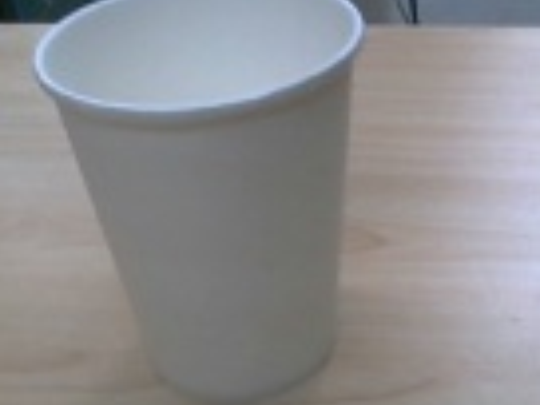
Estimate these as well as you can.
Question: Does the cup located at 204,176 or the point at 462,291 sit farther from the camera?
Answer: The point at 462,291

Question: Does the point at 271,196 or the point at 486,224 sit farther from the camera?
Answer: The point at 486,224

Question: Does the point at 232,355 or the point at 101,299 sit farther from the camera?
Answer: The point at 101,299

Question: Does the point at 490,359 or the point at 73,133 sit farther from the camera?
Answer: The point at 490,359

